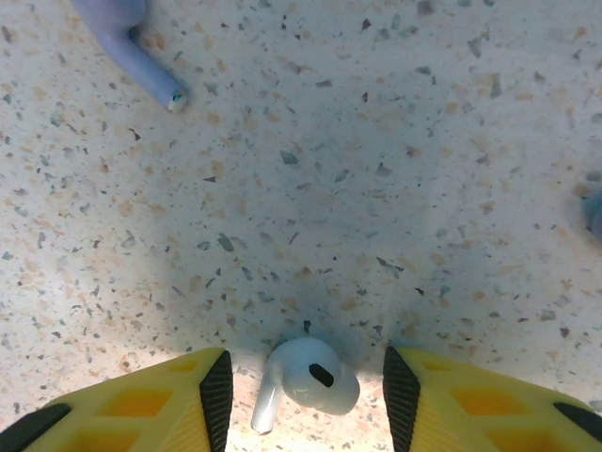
From the camera's view, to catch the pale white earbud at pixel 304,369 before it topples sideways into the lavender plastic earbud at pixel 111,19, put the support on its left or right side?
left
If you crop this photo from the bottom edge upward, is the lavender plastic earbud at pixel 111,19 the last of the two to be cut away, compared with the pale white earbud at pixel 304,369?
yes
Seen by the camera, which item is not farther right, the lavender plastic earbud at pixel 111,19 or the pale white earbud at pixel 304,369?
the lavender plastic earbud
Pulling a blind down over this picture from the top, which disappears first: the pale white earbud at pixel 304,369 or the lavender plastic earbud at pixel 111,19?
the lavender plastic earbud
